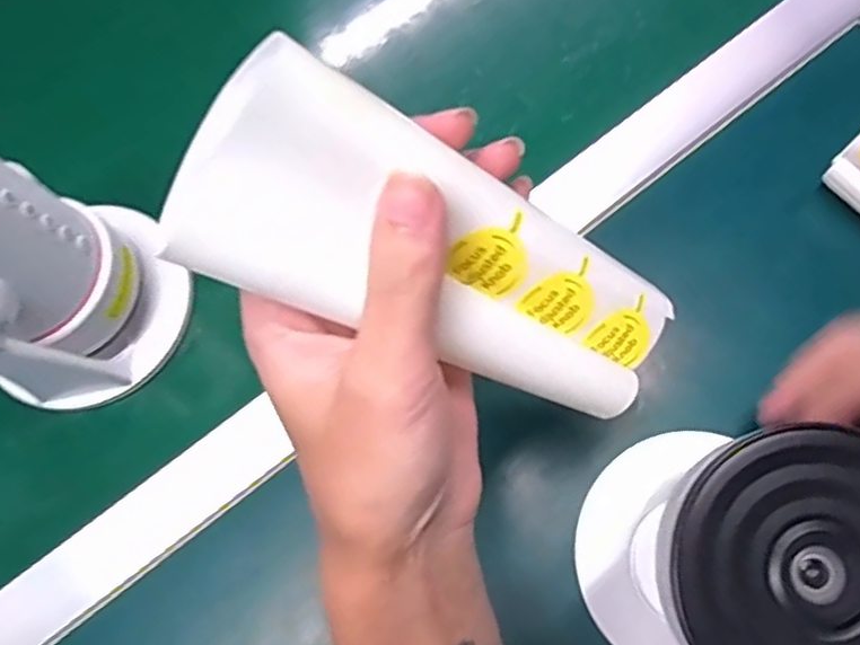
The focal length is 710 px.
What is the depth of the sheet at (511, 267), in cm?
21.7
